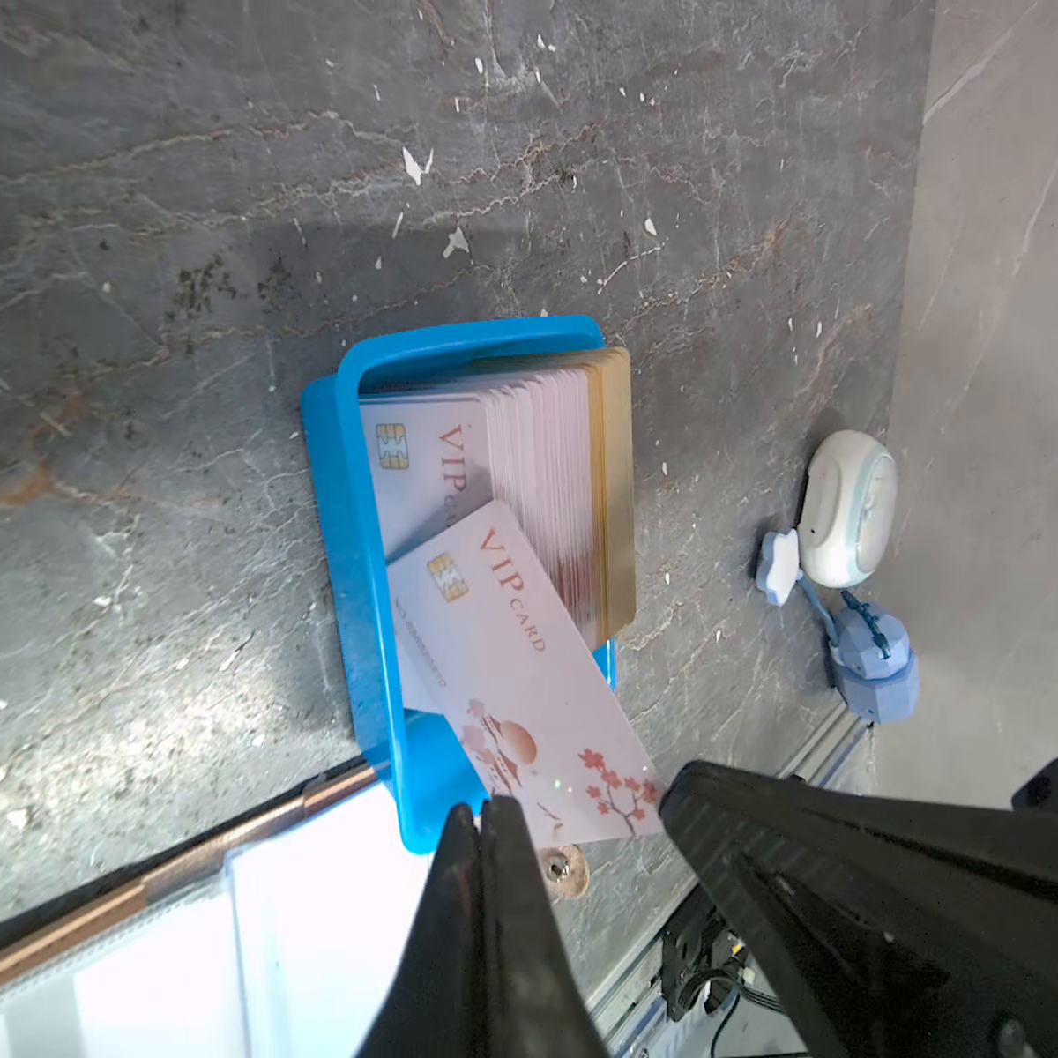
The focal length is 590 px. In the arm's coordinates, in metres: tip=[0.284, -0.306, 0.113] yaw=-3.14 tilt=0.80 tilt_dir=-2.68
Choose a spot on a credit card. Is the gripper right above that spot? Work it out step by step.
Credit card: at (521, 661)
Going straight down, the gripper lands at: (252, 662)
Error right in the picture ~ 0.042 m
Error up in the picture ~ 0.007 m
Picture right, in the arm's axes = (cos(yaw), sin(yaw)) = (cos(-3.14), sin(-3.14)) = (-1.000, -0.002)
Picture up, in the arm's axes = (-sin(yaw), cos(yaw)) = (0.002, -1.000)
Move = error right * picture right + error up * picture up = 0.042 * (-1.000, -0.002) + 0.007 * (0.002, -1.000) = (-0.042, -0.007) m
Target = tip + move = (0.284, -0.306) + (-0.042, -0.007) = (0.242, -0.313) m
Distance to move = sqrt((-0.042)**2 + (-0.007)**2) = 0.043 m
Lined up (within 0.02 m)? 0.043 >= 0.02, so no
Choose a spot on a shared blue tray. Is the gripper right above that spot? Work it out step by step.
Shared blue tray: at (357, 569)
Going straight down, the gripper lands at: (252, 662)
Error right in the picture ~ 0.014 m
Error up in the picture ~ 0.029 m
Picture right, in the arm's axes = (cos(yaw), sin(yaw)) = (cos(-3.14), sin(-3.14)) = (-1.000, -0.002)
Picture up, in the arm's axes = (-sin(yaw), cos(yaw)) = (0.002, -1.000)
Move = error right * picture right + error up * picture up = 0.014 * (-1.000, -0.002) + 0.029 * (0.002, -1.000) = (-0.014, -0.029) m
Target = tip + move = (0.284, -0.306) + (-0.014, -0.029) = (0.270, -0.335) m
Distance to move = sqrt((-0.014)**2 + (-0.029)**2) = 0.032 m
Lined up (within 0.02 m)? 0.032 >= 0.02, so no
